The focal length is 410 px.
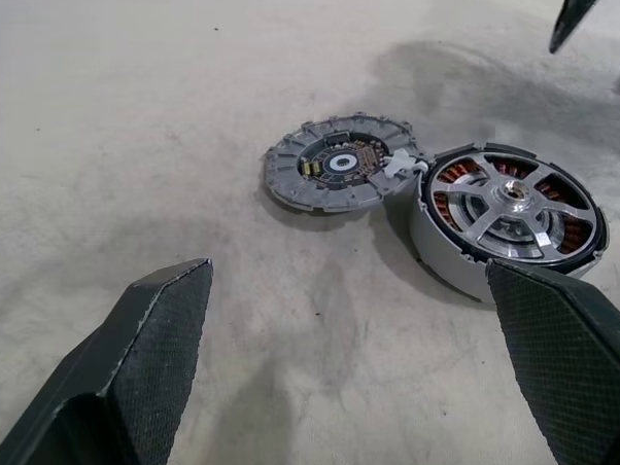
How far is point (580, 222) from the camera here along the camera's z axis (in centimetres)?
19.5

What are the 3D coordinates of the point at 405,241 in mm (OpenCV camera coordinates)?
(51, 5, 217)

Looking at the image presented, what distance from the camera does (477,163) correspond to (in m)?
0.218

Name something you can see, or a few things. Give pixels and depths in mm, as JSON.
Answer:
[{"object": "spoked rotor", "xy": [511, 202], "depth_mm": 194}]

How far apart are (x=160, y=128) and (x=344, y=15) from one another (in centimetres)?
22.3

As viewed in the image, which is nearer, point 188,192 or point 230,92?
point 188,192

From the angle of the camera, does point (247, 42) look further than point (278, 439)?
Yes

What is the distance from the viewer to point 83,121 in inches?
10.32

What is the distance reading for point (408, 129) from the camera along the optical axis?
0.238 meters

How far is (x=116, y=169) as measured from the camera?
0.237 meters

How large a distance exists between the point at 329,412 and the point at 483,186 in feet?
0.436

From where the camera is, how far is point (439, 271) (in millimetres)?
193

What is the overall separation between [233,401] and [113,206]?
12.6 centimetres

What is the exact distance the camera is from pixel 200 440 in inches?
5.89

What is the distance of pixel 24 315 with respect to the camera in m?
0.176

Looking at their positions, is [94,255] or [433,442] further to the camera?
[94,255]

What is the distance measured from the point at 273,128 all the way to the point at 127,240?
4.68 inches

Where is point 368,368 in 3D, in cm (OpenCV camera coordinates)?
(2.5, 5.8, 17.1)
